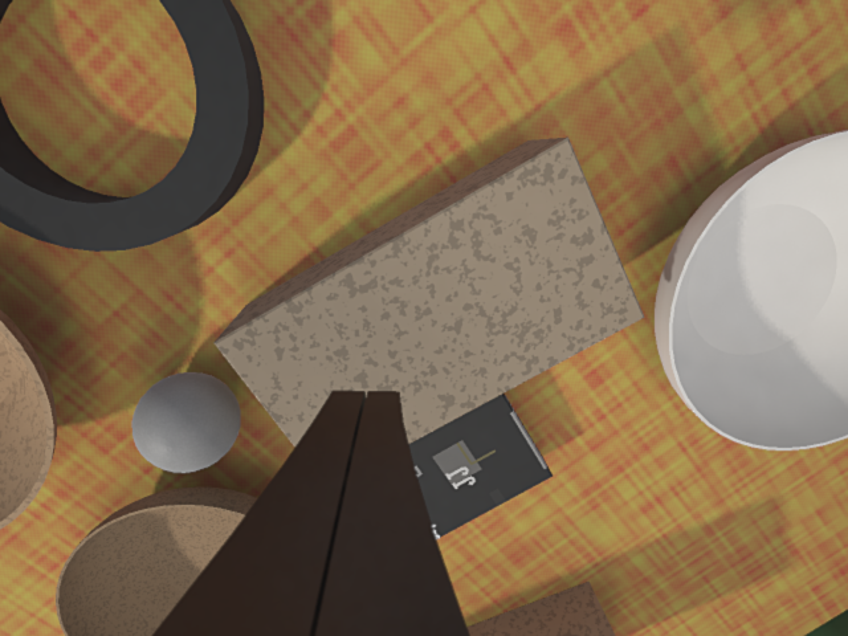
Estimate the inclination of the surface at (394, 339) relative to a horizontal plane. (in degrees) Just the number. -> 0
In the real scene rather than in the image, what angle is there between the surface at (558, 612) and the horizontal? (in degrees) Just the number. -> 90
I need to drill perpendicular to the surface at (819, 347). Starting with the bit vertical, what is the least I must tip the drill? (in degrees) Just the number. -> 31
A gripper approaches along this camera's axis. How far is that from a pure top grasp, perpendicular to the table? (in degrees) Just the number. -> 19
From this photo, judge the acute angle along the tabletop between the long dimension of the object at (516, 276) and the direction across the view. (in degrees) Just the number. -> 29
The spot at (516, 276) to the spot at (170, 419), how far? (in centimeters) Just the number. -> 13.5
